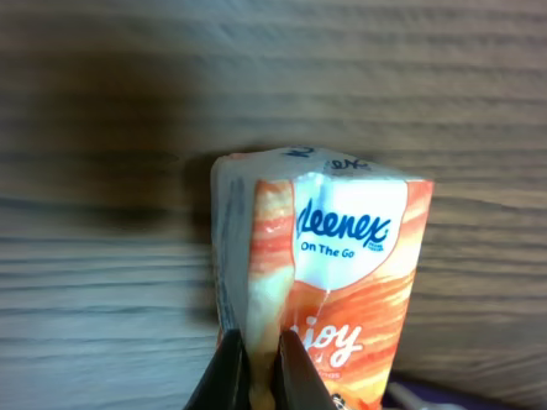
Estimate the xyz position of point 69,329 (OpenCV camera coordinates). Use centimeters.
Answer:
(-5.8, 3.5, 11.2)

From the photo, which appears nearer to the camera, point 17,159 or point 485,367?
point 17,159

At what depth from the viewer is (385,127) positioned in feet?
0.398

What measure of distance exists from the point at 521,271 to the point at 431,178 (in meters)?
0.061

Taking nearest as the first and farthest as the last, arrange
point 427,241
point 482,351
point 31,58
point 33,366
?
point 31,58 → point 33,366 → point 427,241 → point 482,351

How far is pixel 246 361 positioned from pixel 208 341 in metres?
0.045

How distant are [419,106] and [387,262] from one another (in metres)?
0.052

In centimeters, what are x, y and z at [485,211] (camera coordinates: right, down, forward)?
(7.4, 0.2, 14.2)

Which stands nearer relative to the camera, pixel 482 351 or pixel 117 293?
pixel 117 293

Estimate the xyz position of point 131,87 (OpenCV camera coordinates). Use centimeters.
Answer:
(-3.5, -2.9, 9.8)

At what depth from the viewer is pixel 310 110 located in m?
0.113

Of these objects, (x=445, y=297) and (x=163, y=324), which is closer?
(x=163, y=324)

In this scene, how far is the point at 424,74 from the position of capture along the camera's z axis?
12.0 cm

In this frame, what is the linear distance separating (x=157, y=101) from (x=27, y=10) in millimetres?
34

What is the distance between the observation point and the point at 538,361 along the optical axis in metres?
0.176

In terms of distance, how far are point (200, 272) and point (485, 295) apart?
110 mm

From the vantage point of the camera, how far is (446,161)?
13.1 cm

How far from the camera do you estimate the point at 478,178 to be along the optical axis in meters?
0.137

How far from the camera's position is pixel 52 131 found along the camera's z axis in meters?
0.096

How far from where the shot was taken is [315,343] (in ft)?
0.320

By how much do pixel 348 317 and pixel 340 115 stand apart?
0.056 metres

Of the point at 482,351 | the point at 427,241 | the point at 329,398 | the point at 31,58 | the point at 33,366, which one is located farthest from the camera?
the point at 482,351

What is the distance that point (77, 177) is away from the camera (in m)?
0.100
